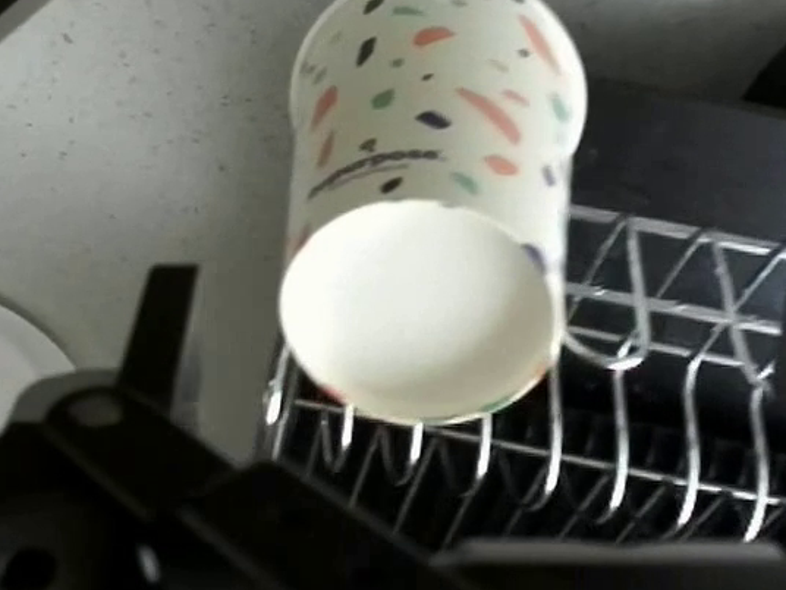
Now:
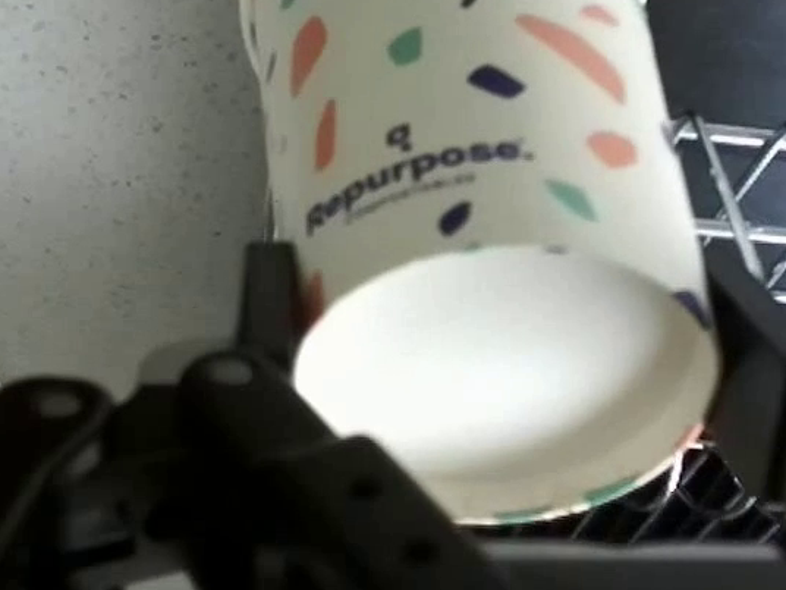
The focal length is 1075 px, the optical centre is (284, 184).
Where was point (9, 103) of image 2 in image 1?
[102, 138]
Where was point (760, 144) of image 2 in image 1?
[684, 238]
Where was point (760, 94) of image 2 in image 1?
[692, 199]
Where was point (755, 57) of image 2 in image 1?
[696, 166]
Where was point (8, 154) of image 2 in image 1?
[97, 178]
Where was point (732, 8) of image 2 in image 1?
[675, 127]
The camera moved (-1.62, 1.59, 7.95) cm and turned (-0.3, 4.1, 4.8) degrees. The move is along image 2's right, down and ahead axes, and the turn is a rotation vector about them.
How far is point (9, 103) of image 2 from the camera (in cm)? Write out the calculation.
Match in image 1: (102, 138)
Lens distortion: small
Corrected for the turn = (102, 138) rotated by (0.3, -4.1, -4.8) degrees = (18, 151)
Disparity in y = 151 − 103 = 48 px
Pixels from centre = 151 − 184 = -33 px
Depth = (focal length × move down − pixels from centre × move ahead) ÷ disparity = (1075 × 1.59 − (-33) × 7.95) ÷ 48 = (1709.25 − (-262.35)) ÷ 48 = 1971.6 ÷ 48 = 41.1 cm
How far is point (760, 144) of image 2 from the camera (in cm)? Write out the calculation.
Match in image 1: (684, 238)
Lens distortion: small
Corrected for the turn = (684, 238) rotated by (0.3, -4.1, -4.8) degrees = (601, 201)
Disparity in x = 601 − 760 = -159 px
Pixels from centre = 601 − 284 = 317 px
Depth = (focal length × move right − pixels from centre × move ahead) ÷ disparity = (1075 × (-1.62) − 317 × 7.95) ÷ (-159) = (-1741.5 − 2520.15) ÷ (-159) = -4261.65 ÷ (-159) = 26.8 cm
